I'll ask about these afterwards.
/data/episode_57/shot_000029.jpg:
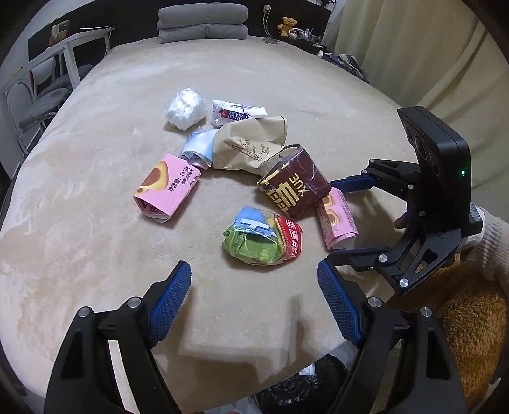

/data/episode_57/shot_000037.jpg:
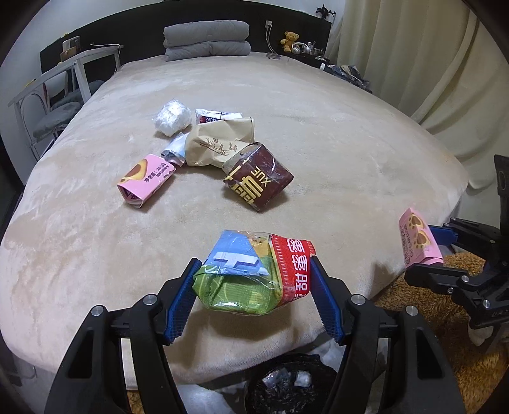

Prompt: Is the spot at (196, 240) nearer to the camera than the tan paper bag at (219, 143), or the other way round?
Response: spot at (196, 240)

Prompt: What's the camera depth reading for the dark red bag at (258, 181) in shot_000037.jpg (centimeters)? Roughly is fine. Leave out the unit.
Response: 19

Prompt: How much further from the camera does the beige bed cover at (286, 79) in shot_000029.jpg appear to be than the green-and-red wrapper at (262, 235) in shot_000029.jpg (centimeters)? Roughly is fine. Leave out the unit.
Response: 28

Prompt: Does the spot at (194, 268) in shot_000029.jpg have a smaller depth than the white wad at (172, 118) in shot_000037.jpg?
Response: Yes

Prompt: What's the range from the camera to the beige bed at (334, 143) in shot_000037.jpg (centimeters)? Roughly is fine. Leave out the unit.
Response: 31

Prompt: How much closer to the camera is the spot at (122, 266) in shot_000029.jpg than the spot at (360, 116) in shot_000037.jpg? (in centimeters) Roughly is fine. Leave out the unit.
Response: 32

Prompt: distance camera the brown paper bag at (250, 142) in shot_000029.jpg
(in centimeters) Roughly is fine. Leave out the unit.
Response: 19

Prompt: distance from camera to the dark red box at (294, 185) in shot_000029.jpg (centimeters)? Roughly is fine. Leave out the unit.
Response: 18

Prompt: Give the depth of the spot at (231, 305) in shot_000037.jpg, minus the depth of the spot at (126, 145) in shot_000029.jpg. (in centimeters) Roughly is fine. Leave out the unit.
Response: -11

